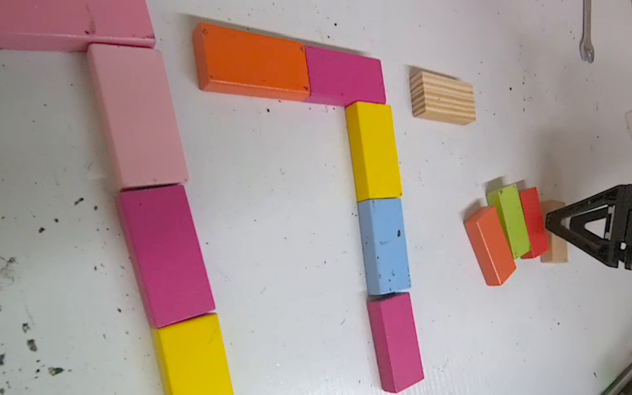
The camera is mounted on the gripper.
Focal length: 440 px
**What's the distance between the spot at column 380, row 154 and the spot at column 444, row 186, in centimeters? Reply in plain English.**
Straight-line distance, the spot at column 380, row 154 to the spot at column 444, row 186: 8.0 cm.

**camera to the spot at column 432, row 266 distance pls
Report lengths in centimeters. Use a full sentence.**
The z-distance from the camera to the spot at column 432, row 266 is 32.9 cm.

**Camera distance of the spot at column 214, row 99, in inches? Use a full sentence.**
The estimated depth of the spot at column 214, row 99 from the camera is 10.5 in.

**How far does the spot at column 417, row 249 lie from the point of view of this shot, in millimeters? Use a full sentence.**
From the lens, the spot at column 417, row 249 is about 325 mm away.

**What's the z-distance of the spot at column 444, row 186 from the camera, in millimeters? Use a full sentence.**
The spot at column 444, row 186 has a depth from the camera of 350 mm.

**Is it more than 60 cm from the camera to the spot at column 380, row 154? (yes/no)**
no

